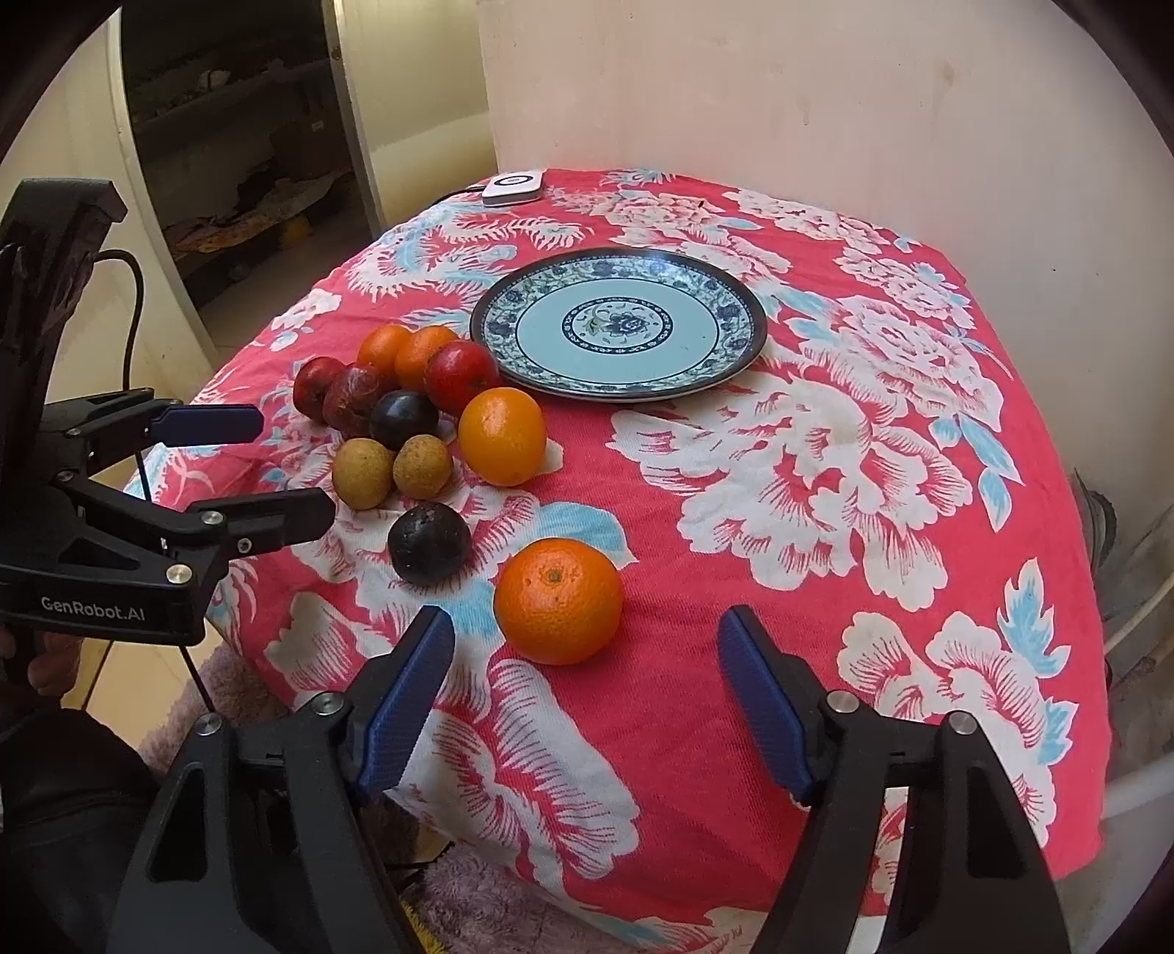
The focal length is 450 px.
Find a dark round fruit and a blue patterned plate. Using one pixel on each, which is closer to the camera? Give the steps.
Dark round fruit: at (430, 541), depth ≈ 13.3 cm
Blue patterned plate: at (621, 326), depth ≈ 22.1 cm
Compare the depths: 13.3 < 22.1
Closer: dark round fruit
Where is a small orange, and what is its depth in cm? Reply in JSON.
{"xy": [413, 356], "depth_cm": 17.6}
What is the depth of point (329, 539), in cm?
15.3
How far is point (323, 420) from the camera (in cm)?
19.0
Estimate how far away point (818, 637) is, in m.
0.123
